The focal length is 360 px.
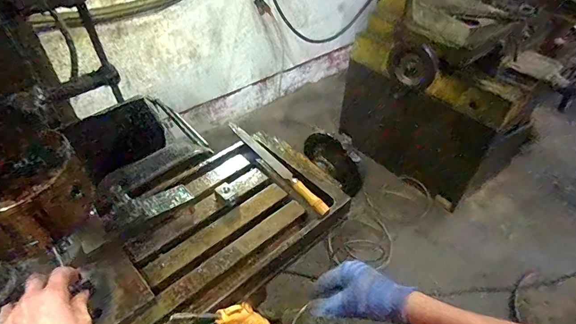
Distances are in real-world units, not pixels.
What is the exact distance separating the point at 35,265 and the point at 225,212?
258mm

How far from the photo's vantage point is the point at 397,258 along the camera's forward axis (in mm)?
1644

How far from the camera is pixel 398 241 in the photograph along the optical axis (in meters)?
1.72

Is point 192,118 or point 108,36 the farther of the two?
point 192,118

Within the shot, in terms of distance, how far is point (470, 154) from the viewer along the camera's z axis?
1.52 meters

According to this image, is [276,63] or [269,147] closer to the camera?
[269,147]

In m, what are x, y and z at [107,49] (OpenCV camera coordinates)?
(-0.757, -0.470, 1.477)

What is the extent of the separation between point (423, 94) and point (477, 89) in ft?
0.69

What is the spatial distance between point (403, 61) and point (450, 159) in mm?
587

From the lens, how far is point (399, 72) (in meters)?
1.17

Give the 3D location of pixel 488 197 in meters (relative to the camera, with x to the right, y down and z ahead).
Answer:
(0.893, 0.161, 1.621)

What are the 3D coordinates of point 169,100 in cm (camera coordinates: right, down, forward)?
(-60.2, -31.0, 178.9)

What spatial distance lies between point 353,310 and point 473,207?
1.46m

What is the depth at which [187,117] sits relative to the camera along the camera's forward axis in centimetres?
192.9

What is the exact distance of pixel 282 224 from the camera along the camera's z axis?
21.96 inches

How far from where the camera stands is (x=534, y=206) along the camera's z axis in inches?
59.22

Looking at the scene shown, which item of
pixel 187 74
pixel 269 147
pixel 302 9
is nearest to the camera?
pixel 269 147

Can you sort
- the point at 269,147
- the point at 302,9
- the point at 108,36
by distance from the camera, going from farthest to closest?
the point at 302,9 > the point at 108,36 > the point at 269,147

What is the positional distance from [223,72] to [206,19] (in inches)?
12.40

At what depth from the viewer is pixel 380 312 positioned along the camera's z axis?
43.4cm

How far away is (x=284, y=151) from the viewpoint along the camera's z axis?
0.68m

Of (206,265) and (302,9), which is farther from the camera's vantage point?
(302,9)

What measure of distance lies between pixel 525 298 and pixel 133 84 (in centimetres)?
183.4
